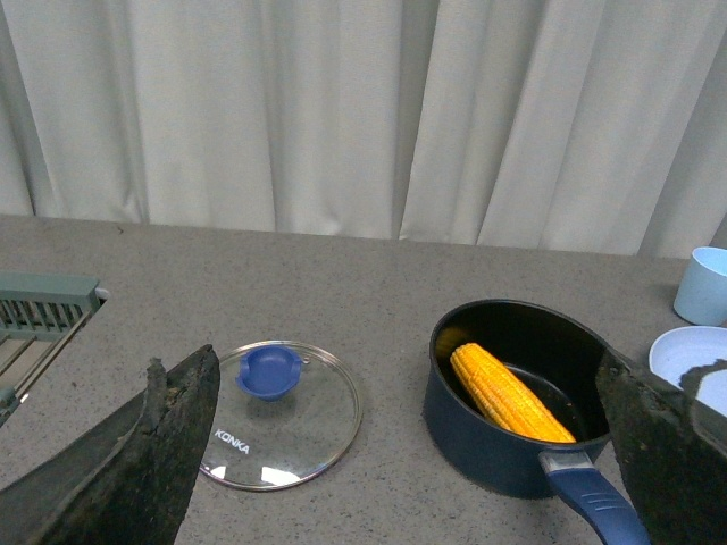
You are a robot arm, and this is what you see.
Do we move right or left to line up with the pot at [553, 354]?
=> right
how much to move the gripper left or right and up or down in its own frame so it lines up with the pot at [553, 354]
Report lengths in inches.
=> right: 7.1 / down: 8.8
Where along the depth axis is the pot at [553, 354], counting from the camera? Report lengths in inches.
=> 17.7
